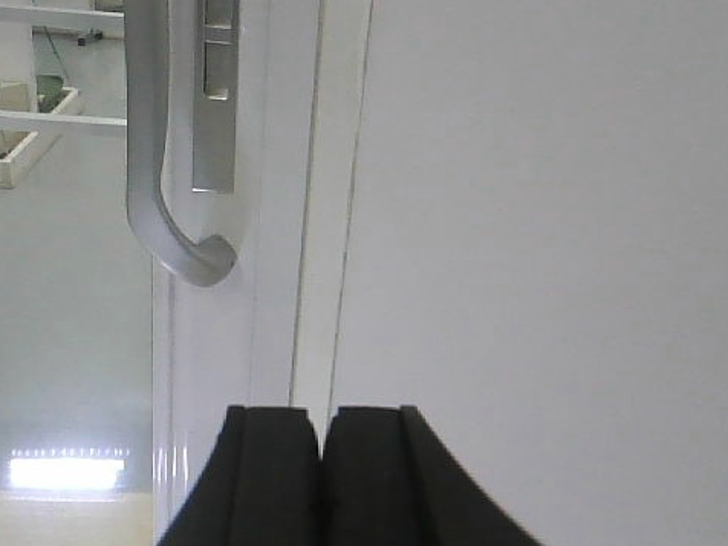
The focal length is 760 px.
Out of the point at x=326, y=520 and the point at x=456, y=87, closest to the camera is the point at x=326, y=520.
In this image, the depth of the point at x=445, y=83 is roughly 0.499 meters.
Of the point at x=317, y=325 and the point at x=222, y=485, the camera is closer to the point at x=222, y=485.
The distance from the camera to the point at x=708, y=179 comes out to 0.550 meters.
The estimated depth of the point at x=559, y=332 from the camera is 0.593 meters.
